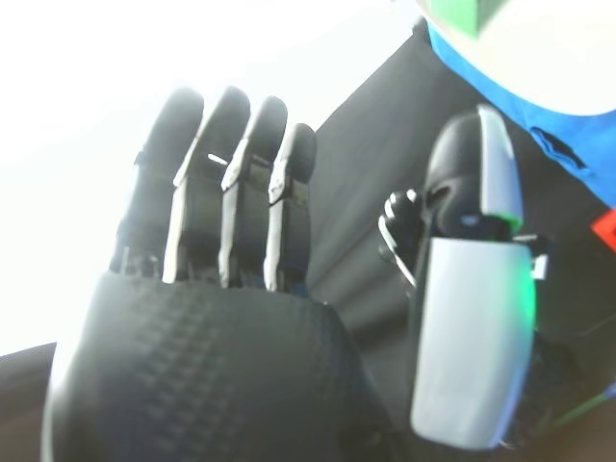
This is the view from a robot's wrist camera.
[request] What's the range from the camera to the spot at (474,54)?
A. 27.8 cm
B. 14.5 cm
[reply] A
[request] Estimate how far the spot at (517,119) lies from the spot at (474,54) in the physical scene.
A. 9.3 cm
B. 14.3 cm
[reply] B
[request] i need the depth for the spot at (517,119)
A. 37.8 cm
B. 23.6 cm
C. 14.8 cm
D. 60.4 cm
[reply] A
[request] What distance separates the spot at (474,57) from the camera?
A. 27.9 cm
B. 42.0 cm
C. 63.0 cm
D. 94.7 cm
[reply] A
